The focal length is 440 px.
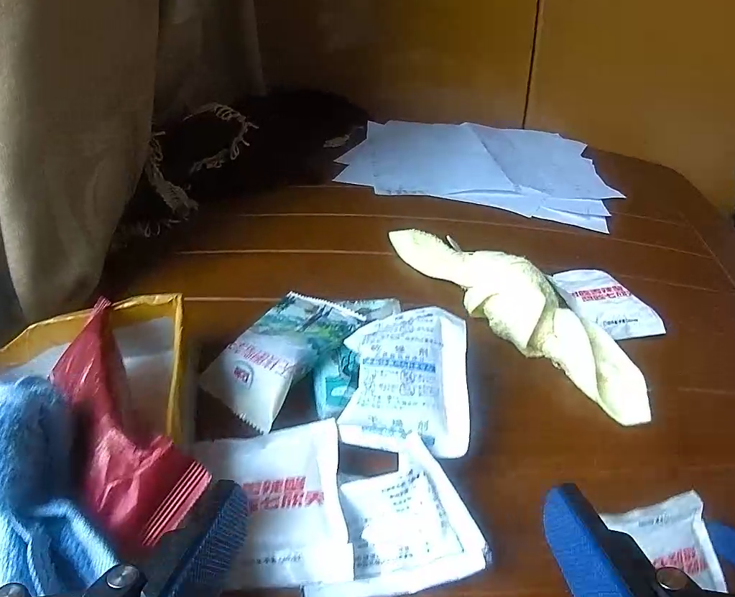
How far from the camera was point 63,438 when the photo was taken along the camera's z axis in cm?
14.2

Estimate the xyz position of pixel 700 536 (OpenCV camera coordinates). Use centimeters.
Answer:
(18.0, 12.1, 16.1)

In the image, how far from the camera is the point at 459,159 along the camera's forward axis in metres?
0.511

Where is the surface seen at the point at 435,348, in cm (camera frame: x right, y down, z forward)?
(3.5, 2.5, 22.3)

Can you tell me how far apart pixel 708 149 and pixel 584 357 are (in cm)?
61.6

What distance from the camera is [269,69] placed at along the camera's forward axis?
0.600 meters

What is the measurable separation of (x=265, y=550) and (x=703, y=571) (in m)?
0.225

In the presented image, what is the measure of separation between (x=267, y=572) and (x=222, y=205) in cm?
36.6

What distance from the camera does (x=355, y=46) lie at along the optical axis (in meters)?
0.570

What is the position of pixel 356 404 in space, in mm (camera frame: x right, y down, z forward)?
(-5, 51, 208)

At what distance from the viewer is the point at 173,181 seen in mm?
419

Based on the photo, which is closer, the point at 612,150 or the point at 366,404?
the point at 366,404

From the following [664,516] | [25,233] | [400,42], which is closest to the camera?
[664,516]

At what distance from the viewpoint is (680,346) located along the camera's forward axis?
0.908 feet

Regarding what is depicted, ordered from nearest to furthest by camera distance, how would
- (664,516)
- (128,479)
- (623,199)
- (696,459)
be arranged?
(128,479) → (664,516) → (696,459) → (623,199)

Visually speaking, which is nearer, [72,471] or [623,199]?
[72,471]

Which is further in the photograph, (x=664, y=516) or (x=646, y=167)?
(x=646, y=167)

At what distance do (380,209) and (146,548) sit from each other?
35.3cm

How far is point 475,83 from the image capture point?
586 millimetres

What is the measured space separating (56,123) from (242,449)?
260 millimetres

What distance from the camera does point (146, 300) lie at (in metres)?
0.249

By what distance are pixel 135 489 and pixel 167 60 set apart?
0.427 metres

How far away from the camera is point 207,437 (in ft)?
0.735
